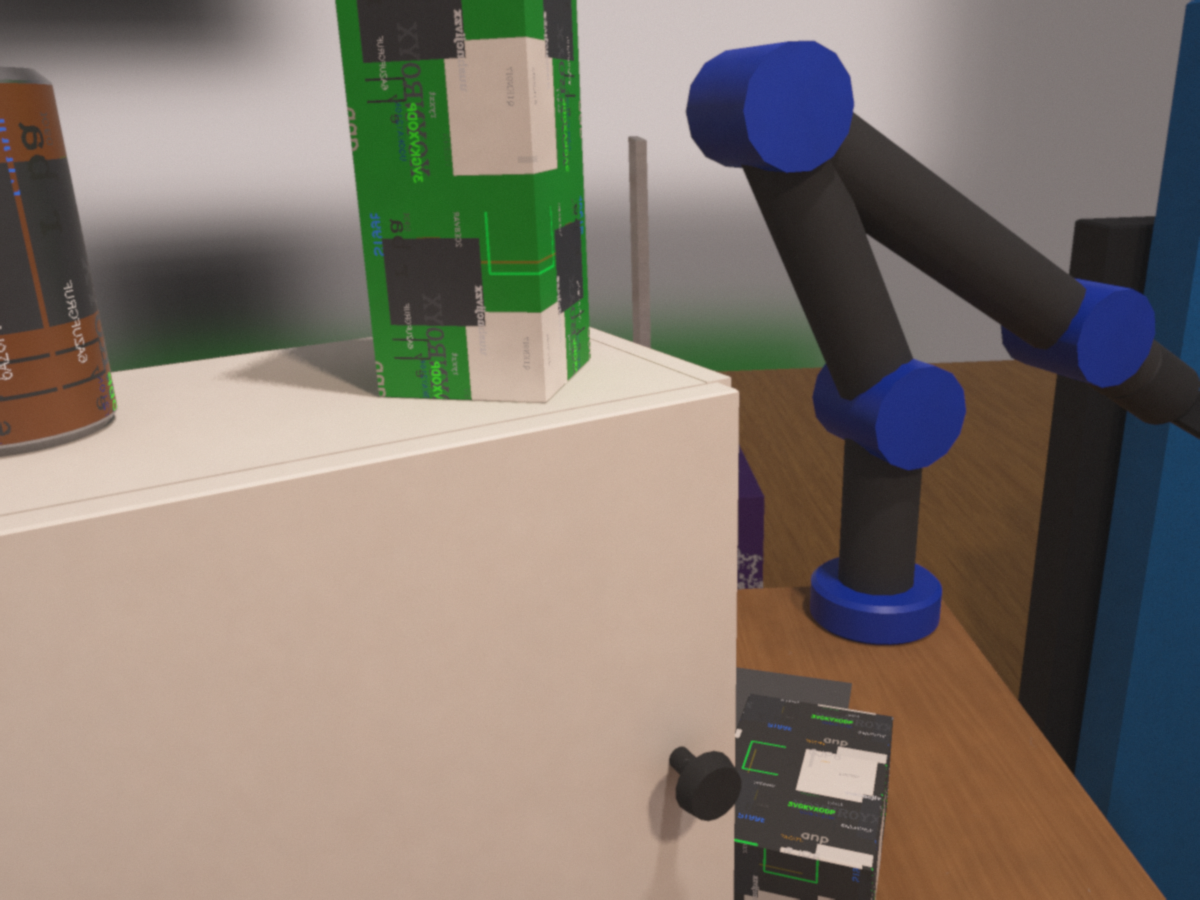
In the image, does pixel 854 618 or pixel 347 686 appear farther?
pixel 854 618

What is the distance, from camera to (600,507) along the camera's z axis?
1.186 ft

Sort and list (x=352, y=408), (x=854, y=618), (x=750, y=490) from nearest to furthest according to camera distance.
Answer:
(x=352, y=408) < (x=854, y=618) < (x=750, y=490)

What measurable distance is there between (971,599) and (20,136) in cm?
274.1

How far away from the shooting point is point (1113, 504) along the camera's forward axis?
62.20 inches

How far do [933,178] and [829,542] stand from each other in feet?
8.16

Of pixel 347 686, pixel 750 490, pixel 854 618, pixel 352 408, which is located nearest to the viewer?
pixel 347 686

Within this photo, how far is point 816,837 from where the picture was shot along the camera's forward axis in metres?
0.49

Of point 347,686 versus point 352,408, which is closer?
point 347,686

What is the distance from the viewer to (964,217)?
0.72 metres

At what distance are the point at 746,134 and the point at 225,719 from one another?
47.3 cm

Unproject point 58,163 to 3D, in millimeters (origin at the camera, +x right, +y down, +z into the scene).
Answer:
(-180, -95, 328)

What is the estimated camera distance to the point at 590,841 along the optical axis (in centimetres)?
40.4

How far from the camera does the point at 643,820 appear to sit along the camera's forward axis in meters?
0.41

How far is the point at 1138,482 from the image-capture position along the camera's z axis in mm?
1459

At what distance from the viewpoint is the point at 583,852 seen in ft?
1.32

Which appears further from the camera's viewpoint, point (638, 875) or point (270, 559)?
point (638, 875)

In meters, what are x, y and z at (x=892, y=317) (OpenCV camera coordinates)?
(0.214, -0.097, 0.725)

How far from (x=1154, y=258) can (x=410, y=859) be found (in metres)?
1.40

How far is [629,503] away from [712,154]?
40.6 centimetres

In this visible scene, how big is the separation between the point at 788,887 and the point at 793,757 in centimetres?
7.9

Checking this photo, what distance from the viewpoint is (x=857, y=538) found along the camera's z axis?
792mm

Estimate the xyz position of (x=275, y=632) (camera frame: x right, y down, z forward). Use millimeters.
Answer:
(-103, 58, 315)
